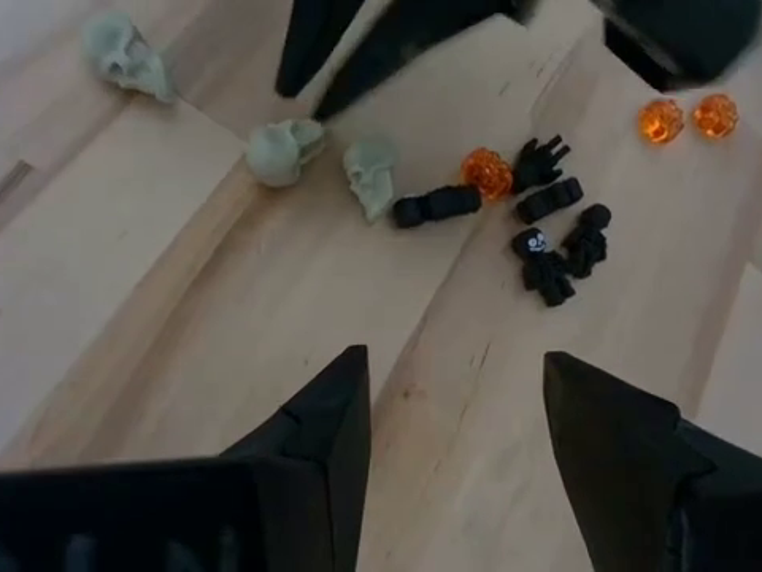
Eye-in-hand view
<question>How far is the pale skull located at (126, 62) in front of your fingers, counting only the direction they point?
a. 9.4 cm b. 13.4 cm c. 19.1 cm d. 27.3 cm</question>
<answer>a</answer>
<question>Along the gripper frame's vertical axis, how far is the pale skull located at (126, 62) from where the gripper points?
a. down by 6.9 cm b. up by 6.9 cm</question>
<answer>b</answer>
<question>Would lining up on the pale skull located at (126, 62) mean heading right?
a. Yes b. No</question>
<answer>b</answer>
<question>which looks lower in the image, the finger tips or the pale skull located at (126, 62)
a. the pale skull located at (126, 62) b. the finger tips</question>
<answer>b</answer>
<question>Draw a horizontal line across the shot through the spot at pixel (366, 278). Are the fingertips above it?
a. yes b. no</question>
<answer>b</answer>
